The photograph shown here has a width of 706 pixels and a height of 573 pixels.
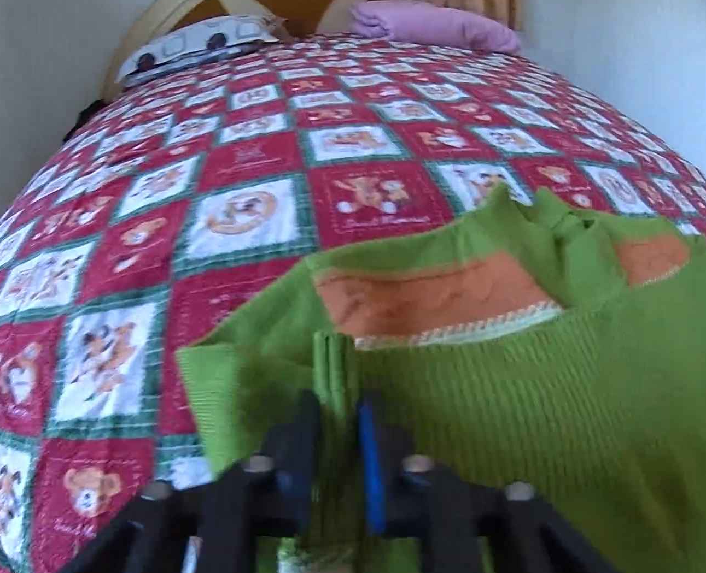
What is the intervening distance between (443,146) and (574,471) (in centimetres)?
29.1

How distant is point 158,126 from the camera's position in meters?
0.448

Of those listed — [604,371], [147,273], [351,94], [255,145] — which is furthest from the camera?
[351,94]

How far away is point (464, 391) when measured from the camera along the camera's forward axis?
0.121 meters

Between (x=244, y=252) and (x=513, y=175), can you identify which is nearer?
(x=244, y=252)

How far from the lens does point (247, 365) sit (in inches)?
4.76

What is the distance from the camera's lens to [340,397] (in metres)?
0.106

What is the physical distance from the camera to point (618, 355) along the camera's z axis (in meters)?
0.124

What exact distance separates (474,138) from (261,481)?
0.361 m

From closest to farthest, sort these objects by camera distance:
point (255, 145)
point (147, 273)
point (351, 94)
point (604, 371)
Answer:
point (604, 371) → point (147, 273) → point (255, 145) → point (351, 94)

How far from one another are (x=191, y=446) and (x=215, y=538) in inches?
3.86

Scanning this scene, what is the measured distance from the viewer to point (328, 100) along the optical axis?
0.413 m

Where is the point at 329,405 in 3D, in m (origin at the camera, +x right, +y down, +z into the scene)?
(-0.008, 0.039, 0.105)

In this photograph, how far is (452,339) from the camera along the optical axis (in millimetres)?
147

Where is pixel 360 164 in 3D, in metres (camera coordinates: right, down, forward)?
(0.007, -0.102, 0.266)

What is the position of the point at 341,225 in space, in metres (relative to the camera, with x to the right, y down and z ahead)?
(-0.007, -0.039, 0.213)

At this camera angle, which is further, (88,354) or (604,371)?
(88,354)

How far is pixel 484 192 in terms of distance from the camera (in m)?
0.244

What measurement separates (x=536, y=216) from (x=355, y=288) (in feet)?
0.494

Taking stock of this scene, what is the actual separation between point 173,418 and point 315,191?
0.180m

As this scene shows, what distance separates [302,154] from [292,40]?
1.126m

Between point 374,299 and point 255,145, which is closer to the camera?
point 374,299

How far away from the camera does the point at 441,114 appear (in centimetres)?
36.8
